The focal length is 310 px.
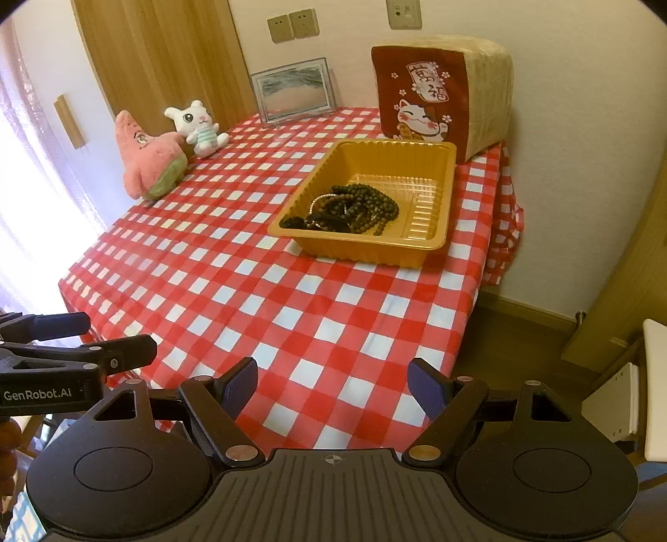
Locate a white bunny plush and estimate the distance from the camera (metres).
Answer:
(200, 127), 0.682 metres

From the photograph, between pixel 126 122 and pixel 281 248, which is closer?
pixel 281 248

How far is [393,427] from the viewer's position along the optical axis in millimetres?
249

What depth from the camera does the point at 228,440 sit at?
0.198 ft

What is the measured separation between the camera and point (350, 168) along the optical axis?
1.712 feet

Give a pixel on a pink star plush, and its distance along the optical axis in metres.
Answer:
(146, 154), 0.563 metres

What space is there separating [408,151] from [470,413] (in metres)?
0.484

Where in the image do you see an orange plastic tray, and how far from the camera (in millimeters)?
[446, 196], 348 millimeters

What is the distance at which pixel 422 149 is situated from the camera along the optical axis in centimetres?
45.8

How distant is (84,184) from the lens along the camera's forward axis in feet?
3.253

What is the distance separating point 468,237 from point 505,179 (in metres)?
0.478

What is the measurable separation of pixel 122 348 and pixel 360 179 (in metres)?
0.471

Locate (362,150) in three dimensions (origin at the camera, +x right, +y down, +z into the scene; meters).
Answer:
(0.052, -0.237, 0.499)

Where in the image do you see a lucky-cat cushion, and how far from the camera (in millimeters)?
(438,96), 448 millimeters

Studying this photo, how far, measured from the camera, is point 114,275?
47.5cm

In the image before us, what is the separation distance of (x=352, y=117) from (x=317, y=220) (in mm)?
511

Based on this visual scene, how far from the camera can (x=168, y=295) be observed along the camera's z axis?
0.413m

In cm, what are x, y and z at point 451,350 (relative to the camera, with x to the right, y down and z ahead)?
(11.6, 6.0, 28.7)

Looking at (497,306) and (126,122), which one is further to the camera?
(497,306)

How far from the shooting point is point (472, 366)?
1002 mm

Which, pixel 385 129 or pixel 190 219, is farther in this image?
pixel 385 129
